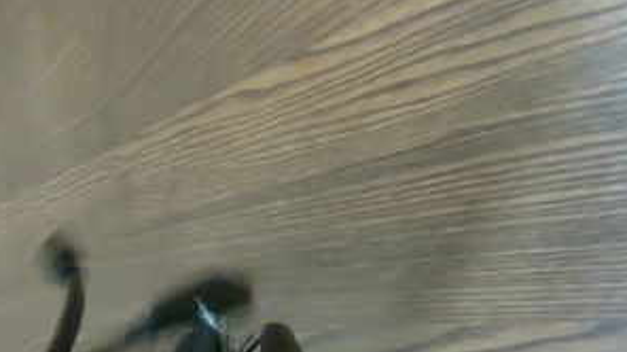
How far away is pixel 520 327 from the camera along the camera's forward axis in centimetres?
32.9

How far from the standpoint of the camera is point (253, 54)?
0.441 m

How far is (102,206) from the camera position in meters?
0.627

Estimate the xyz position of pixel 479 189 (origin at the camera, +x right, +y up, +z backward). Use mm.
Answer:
(77, -6, -333)

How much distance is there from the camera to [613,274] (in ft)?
0.965

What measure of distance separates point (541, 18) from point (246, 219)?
0.797ft

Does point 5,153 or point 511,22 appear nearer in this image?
point 511,22

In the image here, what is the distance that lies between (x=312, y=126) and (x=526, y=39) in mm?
144

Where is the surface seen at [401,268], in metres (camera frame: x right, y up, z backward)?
(0.045, -0.048, -0.375)

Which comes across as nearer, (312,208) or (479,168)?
(479,168)

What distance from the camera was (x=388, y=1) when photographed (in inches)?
14.00

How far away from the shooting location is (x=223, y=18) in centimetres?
46.0

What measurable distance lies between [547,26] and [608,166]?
0.063 meters

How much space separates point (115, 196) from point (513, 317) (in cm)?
38.7

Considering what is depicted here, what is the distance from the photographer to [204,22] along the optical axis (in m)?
0.477

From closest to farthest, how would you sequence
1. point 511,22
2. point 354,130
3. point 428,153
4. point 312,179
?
point 511,22
point 428,153
point 354,130
point 312,179

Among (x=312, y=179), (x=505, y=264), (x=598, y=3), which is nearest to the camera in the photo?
(x=598, y=3)

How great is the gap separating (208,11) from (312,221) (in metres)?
0.167

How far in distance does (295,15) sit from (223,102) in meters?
0.094

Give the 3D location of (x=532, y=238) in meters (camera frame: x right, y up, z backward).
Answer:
(0.096, -0.027, -0.317)

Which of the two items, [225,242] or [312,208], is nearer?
[312,208]

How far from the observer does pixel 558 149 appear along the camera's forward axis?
0.302m

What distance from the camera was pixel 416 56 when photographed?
34.8 cm
